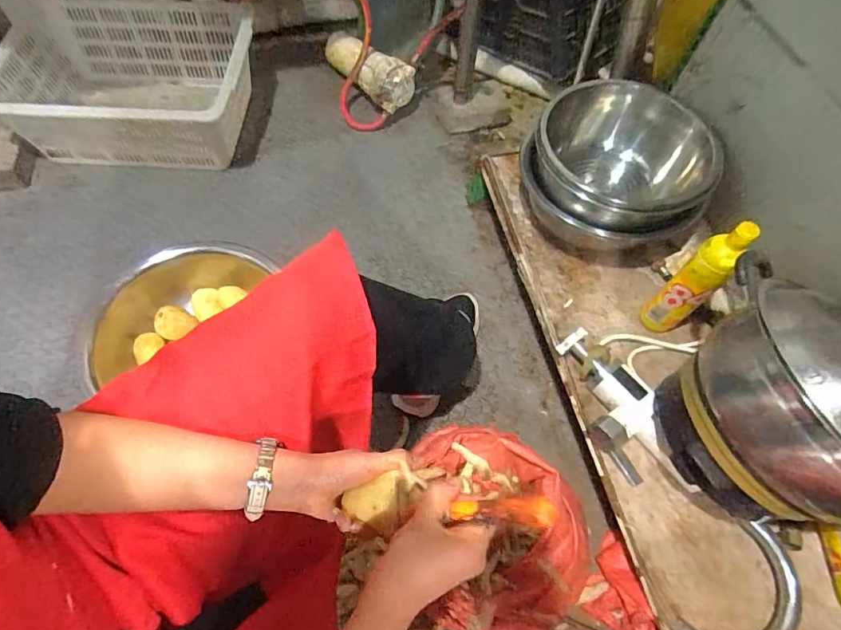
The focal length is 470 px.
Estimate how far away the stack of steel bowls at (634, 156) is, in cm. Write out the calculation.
Endpoints: (519, 166), (724, 166)
Physical span ≈ 35.1 cm
Apparent span = 724 − 519 = 205 px
Depth = focal length × physical span / apparent span = 470 × 35.1 / 205 = 80.5 cm
